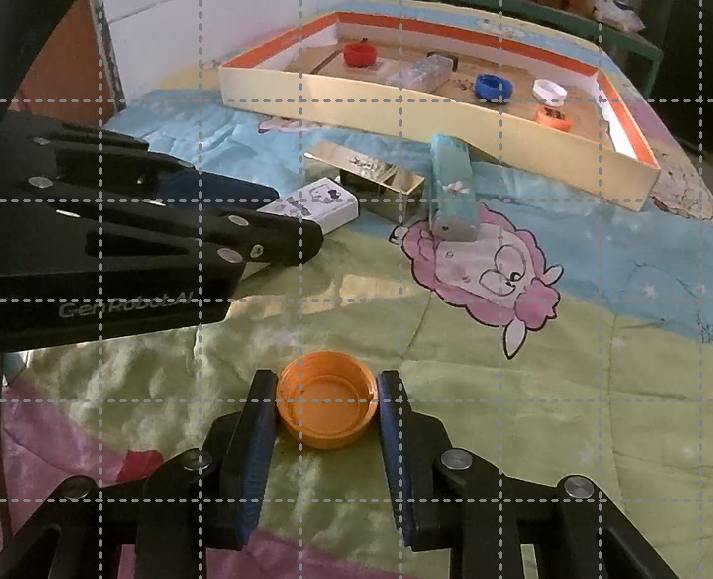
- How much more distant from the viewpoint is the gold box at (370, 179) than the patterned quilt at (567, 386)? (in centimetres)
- Around 5.0 cm.
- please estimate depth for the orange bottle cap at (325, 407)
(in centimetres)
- Around 11.9 cm.
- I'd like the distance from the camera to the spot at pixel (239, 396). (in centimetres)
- Around 12.7 cm.
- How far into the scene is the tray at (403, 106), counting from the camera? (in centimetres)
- Around 22.2 cm.
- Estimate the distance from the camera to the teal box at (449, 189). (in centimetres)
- Around 18.7 cm.
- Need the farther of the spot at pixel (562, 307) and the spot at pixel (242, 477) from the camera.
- The spot at pixel (562, 307).
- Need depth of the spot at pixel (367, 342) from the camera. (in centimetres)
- Around 14.4 cm.
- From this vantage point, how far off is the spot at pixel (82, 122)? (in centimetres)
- Around 24.6 cm.
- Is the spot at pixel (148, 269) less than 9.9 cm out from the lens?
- Yep.
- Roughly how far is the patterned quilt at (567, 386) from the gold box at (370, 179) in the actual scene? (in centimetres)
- Around 12.3 cm.
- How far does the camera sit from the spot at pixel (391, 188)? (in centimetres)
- Around 17.9 cm.
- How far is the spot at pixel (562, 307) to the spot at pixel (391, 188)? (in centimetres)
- Around 9.2 cm.
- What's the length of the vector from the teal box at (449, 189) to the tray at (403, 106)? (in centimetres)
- Around 7.1 cm.
